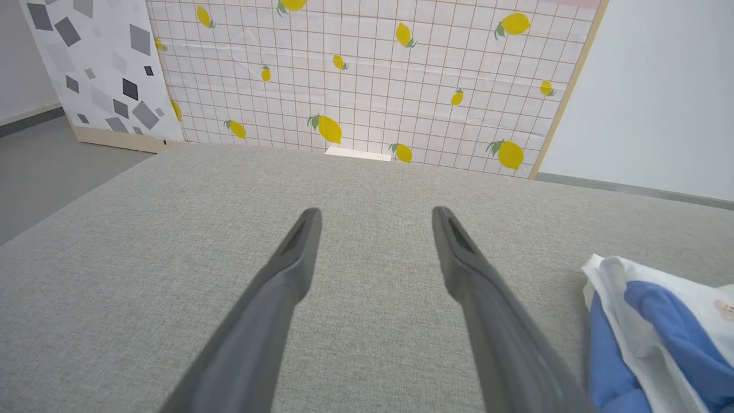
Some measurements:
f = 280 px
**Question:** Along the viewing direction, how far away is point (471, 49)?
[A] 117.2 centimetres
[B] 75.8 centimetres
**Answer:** [B] 75.8 centimetres

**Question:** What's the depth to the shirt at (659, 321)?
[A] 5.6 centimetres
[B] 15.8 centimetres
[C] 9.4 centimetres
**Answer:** [B] 15.8 centimetres

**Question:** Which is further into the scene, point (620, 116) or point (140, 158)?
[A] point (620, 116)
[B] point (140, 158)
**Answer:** [B] point (140, 158)

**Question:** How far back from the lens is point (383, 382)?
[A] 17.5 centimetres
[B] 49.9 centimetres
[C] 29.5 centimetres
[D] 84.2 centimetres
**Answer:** [A] 17.5 centimetres

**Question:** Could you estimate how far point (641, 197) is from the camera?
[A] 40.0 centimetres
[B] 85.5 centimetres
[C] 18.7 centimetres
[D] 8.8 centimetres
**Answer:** [A] 40.0 centimetres

